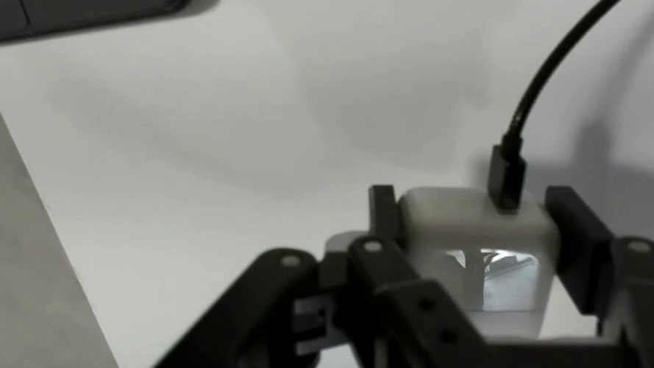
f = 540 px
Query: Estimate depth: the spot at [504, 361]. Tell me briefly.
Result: The spot at [504, 361] lies at roughly 88 mm from the camera.
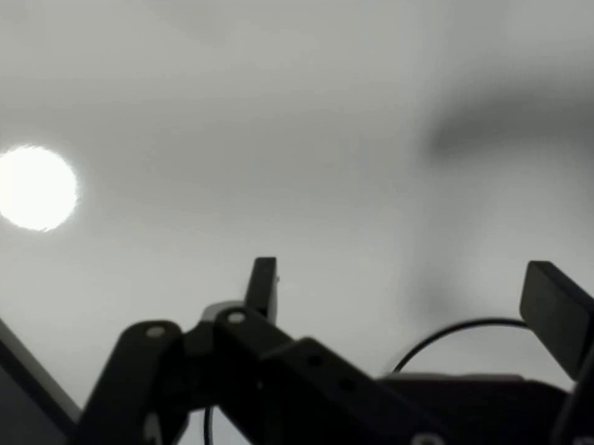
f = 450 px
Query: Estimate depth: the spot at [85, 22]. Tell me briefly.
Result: The spot at [85, 22] lies at roughly 263 mm from the camera.
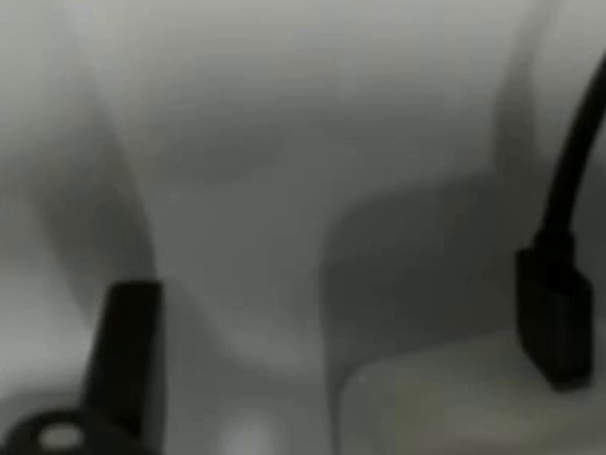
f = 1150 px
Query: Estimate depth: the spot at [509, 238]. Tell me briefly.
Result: The spot at [509, 238] lies at roughly 173 mm from the camera.
